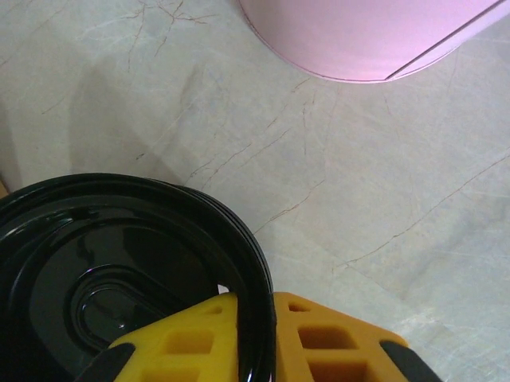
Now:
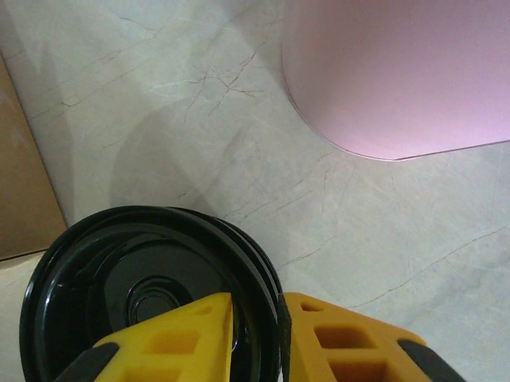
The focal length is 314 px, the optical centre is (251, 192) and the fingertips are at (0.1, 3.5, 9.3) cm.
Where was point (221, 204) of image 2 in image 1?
[186, 161]
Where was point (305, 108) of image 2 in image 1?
[264, 30]
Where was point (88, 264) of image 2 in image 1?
[17, 253]
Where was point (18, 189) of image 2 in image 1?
out of view
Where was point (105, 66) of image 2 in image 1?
[25, 12]
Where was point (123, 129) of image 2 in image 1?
[61, 87]
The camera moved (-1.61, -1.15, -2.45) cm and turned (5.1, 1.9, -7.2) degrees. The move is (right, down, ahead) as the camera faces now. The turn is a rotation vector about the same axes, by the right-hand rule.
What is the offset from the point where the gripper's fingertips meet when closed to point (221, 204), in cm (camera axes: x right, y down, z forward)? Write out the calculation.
In image 1: (186, 161)
Lens distortion: small
With the camera's turn undone = (186, 161) rotated by (-5.1, -1.9, 7.2) degrees = (178, 180)
Parallax in x = 178 − 221 = -43 px
Pixels from centre = 178 − 251 = -73 px
Depth = (focal length × move right − pixels from centre × move ahead) ÷ parallax = (314 × (-1.61) − (-73) × (-2.45)) ÷ (-43) = (-505.54 − 178.85) ÷ (-43) = -684.39 ÷ (-43) = 15.9 cm
Right of the camera = (x − centre x) × depth ÷ focal length = (221 − 251) × 15.9 ÷ 314 = -1.5 cm
Down from the camera = (y − centre y) × depth ÷ focal length = (204 − 192) × 15.9 ÷ 314 = 0.6 cm
Offset = (right, down, depth) − fingertips = (-1.5, 0.6, 15.9) − (0.1, 3.5, 9.3) = (-1.6, -2.9, 6.6) cm
Between the fingers? no
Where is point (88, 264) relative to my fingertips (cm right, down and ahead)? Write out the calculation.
In image 1: (17, 253)
Lens distortion: small
With the camera's turn undone = (17, 253) rotated by (-5.1, -1.9, 7.2) degrees = (-12, 252)
Parallax in x = -12 − 88 = -100 px
Pixels from centre = -12 − 251 = -263 px
Depth = (focal length × move right − pixels from centre × move ahead) ÷ parallax = (314 × (-1.61) − (-263) × (-2.45)) ÷ (-100) = (-505.54 − 644.35) ÷ (-100) = -1149.89 ÷ (-100) = 11.5 cm
Right of the camera = (x − centre x) × depth ÷ focal length = (88 − 251) × 11.5 ÷ 314 = -6.0 cm
Down from the camera = (y − centre y) × depth ÷ focal length = (264 − 192) × 11.5 ÷ 314 = 2.6 cm
Offset = (right, down, depth) − fingertips = (-6.0, 2.6, 11.5) − (0.1, 3.5, 9.3) = (-6.1, -0.9, 2.2) cm
Between the fingers? no
